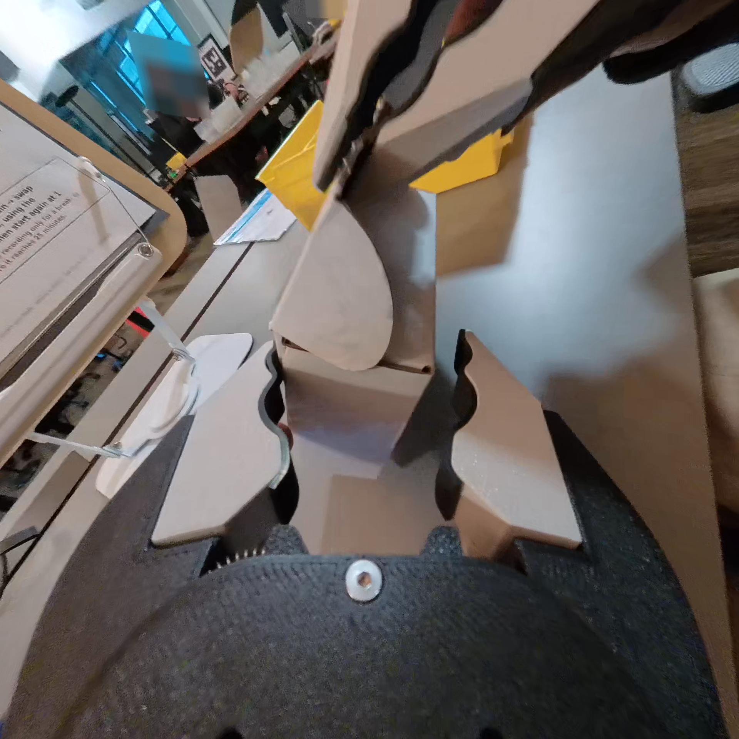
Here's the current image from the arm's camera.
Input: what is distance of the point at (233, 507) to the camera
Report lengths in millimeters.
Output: That's 65 millimeters.
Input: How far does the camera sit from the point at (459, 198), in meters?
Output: 0.330 meters from the camera.
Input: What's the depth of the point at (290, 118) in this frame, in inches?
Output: The point at (290, 118) sits about 113.2 inches away.
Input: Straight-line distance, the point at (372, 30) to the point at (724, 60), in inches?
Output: Best guess: 11.7 inches.
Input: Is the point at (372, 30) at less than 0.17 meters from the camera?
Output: Yes.
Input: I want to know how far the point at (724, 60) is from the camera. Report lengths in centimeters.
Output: 21.3 centimeters or so.
